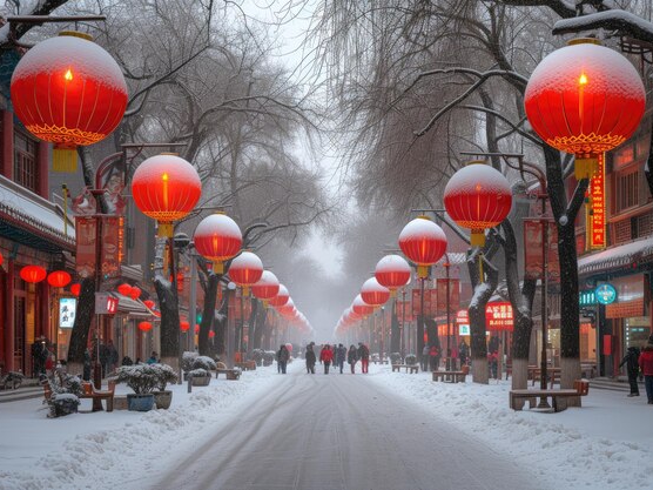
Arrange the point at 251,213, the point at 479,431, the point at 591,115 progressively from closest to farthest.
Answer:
1. the point at 591,115
2. the point at 479,431
3. the point at 251,213

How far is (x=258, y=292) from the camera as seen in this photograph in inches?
1899

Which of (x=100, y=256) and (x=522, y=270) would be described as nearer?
(x=100, y=256)

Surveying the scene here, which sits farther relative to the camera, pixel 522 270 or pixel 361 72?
pixel 522 270

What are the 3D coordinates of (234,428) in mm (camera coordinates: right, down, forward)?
(-1895, 3765, 21398)

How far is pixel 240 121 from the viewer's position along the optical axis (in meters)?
39.3

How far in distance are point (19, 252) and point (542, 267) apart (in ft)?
55.3

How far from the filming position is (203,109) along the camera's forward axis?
34232 millimetres

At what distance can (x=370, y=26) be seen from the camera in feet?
54.2

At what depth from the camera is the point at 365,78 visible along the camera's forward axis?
17.9 m

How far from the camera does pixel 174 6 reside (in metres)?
29.1

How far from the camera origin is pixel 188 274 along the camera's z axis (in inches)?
1756

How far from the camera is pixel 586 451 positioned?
14.2m

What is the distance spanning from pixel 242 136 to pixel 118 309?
9250 mm

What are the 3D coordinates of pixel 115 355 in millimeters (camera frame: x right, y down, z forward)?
(-8823, 4620, 43554)

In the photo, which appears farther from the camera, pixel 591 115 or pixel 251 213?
pixel 251 213

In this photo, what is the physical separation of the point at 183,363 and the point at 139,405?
1874 centimetres

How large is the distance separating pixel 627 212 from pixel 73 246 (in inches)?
745

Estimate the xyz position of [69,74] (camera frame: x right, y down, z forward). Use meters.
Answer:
(-3.09, -2.05, 12.52)

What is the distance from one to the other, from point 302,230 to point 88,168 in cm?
3984

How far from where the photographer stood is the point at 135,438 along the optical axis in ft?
56.3

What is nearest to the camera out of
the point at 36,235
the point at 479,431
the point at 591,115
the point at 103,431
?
the point at 591,115

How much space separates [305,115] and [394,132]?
776cm
